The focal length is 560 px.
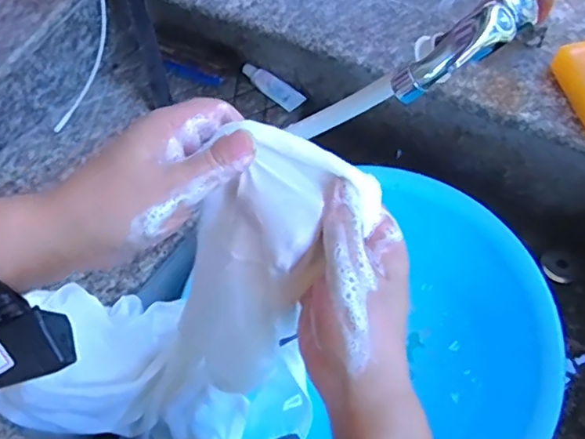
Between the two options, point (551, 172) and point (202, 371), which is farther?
point (551, 172)

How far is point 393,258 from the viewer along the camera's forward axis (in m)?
0.30

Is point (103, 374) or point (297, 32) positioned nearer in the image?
point (103, 374)

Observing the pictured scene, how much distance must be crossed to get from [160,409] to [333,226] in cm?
31.8

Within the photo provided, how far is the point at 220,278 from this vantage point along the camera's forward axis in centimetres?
38.5

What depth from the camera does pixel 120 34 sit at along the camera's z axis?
748mm

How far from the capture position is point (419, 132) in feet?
2.26

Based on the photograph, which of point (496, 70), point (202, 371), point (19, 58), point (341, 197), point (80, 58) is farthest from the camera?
point (80, 58)

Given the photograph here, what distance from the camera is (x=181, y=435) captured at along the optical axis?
1.675 feet

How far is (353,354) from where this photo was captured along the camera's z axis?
0.906ft

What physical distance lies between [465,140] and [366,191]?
0.41 meters

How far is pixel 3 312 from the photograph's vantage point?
0.28 m

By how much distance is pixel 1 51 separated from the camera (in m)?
0.61

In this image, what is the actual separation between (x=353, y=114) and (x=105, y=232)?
0.953ft

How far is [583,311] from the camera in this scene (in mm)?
653

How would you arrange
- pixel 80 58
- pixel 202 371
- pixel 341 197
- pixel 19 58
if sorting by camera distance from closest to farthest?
pixel 341 197 < pixel 202 371 < pixel 19 58 < pixel 80 58

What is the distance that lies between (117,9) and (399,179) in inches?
16.83

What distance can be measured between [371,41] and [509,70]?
14.3 cm

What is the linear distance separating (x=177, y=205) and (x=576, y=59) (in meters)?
0.44

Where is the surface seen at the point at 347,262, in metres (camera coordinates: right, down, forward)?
(0.028, 0.022, 0.282)

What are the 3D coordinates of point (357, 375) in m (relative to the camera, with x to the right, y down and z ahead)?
(0.033, 0.079, 0.279)

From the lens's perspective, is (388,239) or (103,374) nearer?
(388,239)

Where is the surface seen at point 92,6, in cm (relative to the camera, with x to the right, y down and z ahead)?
(-24.4, -26.0, 68.4)
